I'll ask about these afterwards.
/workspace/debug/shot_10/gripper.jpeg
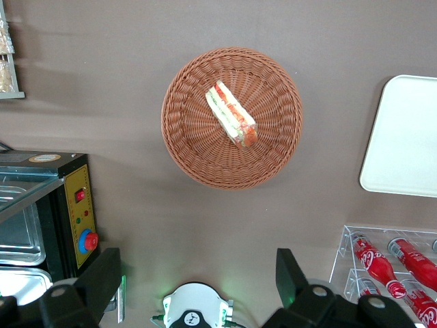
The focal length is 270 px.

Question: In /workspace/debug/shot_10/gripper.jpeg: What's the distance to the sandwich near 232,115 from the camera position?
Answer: roughly 49.4cm

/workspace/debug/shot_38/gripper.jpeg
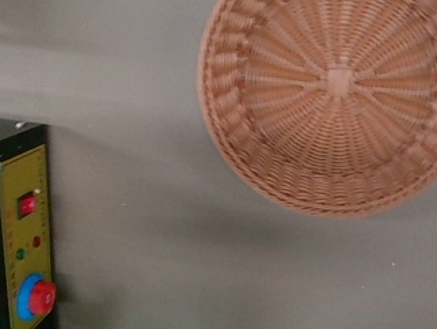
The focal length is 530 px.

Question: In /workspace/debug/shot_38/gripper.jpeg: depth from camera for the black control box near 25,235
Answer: roughly 64.8cm

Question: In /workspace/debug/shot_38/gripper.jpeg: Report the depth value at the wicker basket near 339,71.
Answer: roughly 58.0cm

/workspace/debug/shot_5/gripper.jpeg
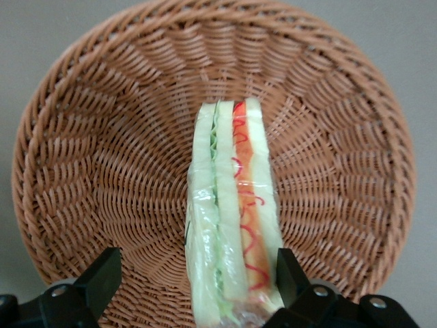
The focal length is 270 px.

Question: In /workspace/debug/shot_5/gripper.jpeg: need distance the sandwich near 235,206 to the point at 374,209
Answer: roughly 12.9cm

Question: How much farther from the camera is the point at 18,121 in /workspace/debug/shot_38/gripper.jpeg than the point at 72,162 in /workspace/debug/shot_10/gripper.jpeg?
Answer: 10.0cm

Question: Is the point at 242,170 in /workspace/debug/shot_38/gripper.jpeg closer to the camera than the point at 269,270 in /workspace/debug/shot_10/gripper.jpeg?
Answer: yes

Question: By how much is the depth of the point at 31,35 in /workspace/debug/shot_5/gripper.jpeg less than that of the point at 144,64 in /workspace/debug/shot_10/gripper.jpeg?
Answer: 35.6cm

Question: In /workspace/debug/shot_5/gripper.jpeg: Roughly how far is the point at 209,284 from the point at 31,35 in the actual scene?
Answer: roughly 23.7cm

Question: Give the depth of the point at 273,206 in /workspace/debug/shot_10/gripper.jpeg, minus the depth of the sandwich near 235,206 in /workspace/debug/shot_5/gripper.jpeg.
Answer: 51.9cm

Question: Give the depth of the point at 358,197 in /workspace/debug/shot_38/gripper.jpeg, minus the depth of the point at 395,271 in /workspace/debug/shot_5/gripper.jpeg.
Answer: 31.5cm

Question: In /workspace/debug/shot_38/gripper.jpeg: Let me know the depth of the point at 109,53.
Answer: roughly 64.2cm

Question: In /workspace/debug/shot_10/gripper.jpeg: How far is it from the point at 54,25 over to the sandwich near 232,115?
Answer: roughly 42.5cm

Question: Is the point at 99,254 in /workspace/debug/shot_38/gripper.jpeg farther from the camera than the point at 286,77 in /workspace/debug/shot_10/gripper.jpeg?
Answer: yes

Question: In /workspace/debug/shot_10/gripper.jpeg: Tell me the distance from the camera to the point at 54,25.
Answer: roughly 55.2cm

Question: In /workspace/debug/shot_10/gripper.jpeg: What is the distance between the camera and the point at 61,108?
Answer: roughly 60.8cm

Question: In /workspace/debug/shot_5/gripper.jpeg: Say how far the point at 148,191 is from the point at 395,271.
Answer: roughly 25.6cm

